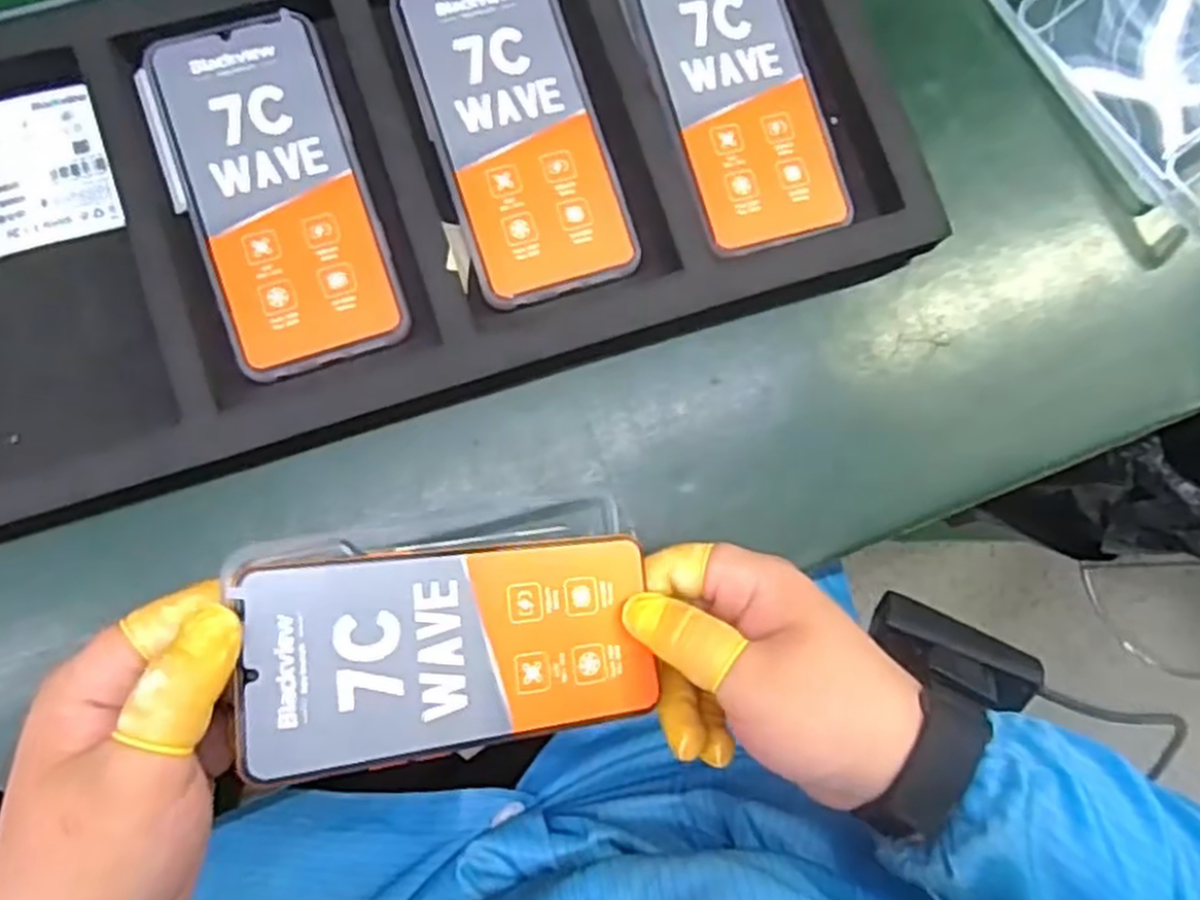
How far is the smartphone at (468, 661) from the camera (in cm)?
31.2
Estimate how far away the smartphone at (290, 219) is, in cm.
37.3
